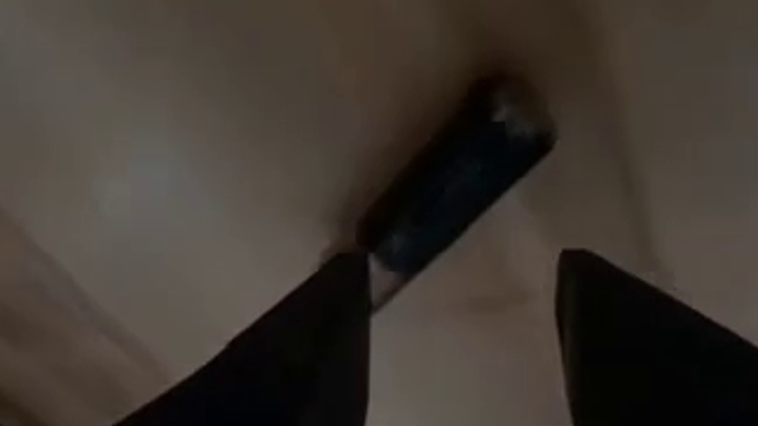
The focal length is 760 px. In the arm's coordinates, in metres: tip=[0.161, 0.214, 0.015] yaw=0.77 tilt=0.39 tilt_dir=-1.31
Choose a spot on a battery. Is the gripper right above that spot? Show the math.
Battery: at (452, 186)
Where the gripper would land: (477, 237)
Offset right in the picture ~ -0.004 m
Offset up in the picture ~ 0.011 m
Picture right, in the arm's axes = (cos(yaw), sin(yaw)) = (cos(0.77), sin(0.77)) = (0.718, 0.696)
Picture up, in the arm's axes = (-sin(yaw), cos(yaw)) = (-0.696, 0.718)
Move = offset right * picture right + offset up * picture up = -0.004 * (0.718, 0.696) + 0.011 * (-0.696, 0.718) = (-0.011, 0.005) m
New position = tip + move = (0.161, 0.214) + (-0.011, 0.005) = (0.150, 0.219) m
Length of the move = sqrt((-0.011)**2 + 0.005**2) = 0.012 m
Lined up (within 0.02 m)? 0.012 < 0.02, so yes
